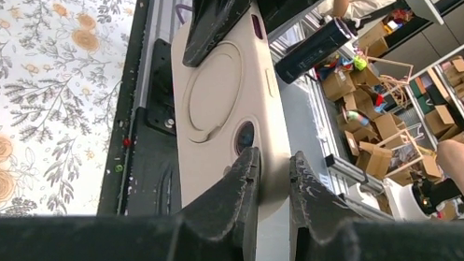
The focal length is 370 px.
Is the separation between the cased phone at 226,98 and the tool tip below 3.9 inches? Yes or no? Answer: Yes
